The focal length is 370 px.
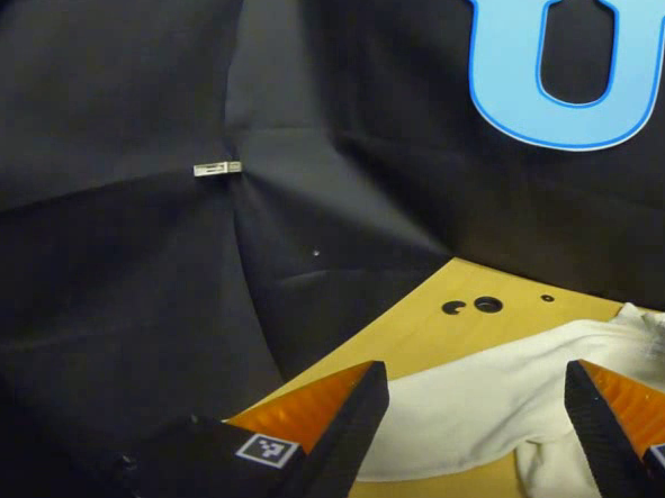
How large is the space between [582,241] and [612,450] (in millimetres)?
559

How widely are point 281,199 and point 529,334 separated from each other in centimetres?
55.6

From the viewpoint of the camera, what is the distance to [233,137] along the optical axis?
67.7cm

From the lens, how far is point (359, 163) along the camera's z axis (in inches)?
28.59

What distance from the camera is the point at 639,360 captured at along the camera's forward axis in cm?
37.1

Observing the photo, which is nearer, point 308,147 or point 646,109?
point 646,109

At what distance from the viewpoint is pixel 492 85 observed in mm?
446

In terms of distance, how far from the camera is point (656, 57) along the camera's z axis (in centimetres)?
25.2

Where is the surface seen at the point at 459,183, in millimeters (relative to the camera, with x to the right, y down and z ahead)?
(226, -134, 607)

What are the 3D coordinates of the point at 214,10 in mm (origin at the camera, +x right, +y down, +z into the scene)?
(-285, -468, 521)

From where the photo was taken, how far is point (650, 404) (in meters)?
0.08

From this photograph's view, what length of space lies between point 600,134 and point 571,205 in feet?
0.49

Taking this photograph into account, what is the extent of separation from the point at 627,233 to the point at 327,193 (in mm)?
583

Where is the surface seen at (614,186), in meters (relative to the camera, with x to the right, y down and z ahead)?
(0.407, -0.101, 0.399)

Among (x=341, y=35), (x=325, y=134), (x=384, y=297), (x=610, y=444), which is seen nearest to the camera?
(x=610, y=444)

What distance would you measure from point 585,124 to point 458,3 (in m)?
0.30

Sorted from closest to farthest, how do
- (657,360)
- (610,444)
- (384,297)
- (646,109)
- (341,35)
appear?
(610,444) → (646,109) → (657,360) → (341,35) → (384,297)

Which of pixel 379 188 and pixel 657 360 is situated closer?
pixel 657 360

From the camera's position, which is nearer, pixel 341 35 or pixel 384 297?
pixel 341 35

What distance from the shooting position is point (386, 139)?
2.163 feet

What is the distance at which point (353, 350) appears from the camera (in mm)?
542

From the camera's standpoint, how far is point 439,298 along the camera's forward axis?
63.9 centimetres

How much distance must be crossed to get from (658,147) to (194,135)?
30.71 inches
